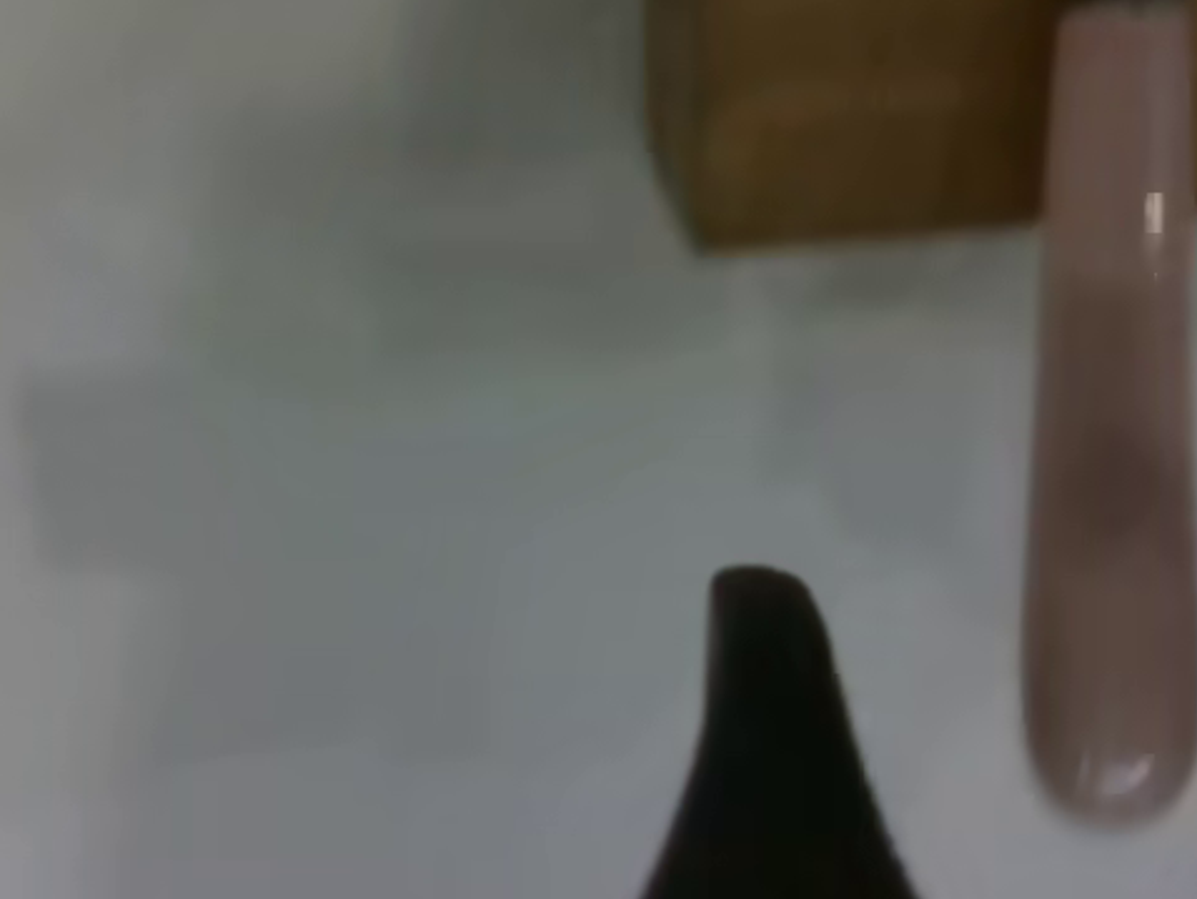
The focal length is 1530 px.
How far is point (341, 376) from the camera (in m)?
0.16
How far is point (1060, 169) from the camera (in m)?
0.12
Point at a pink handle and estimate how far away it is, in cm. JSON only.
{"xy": [1110, 587], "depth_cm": 11.4}
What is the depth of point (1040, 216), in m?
0.13
